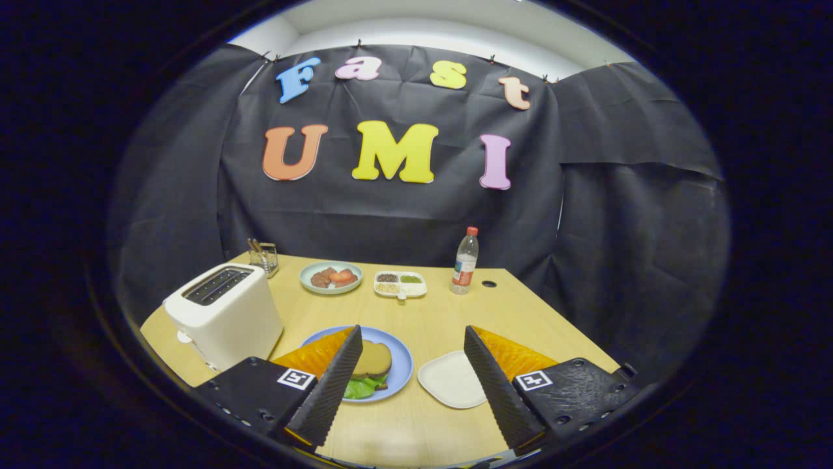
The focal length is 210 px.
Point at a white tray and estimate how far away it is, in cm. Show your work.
Location: (412, 290)
Opposite edges: (373, 284), (426, 285)
Span in pixels = √((426 - 373)² + (285 - 284)²) = 53 px
Physical span ≈ 16.1 cm
Distance = focal length × physical span / span in pixels = 210 × 16.1 / 53 = 63.8 cm
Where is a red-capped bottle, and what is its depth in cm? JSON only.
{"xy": [466, 251], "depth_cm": 60.1}
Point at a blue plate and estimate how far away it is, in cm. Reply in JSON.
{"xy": [400, 373], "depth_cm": 27.8}
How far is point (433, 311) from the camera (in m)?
0.525
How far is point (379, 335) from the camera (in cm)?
35.2
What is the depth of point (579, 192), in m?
0.817
